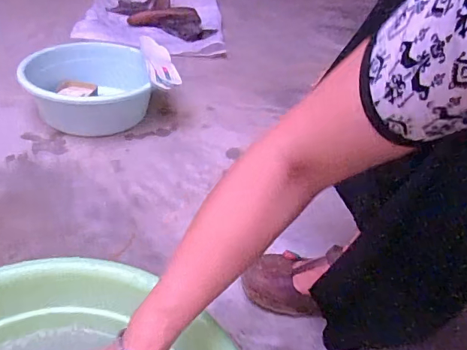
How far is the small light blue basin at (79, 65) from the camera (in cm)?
103.0
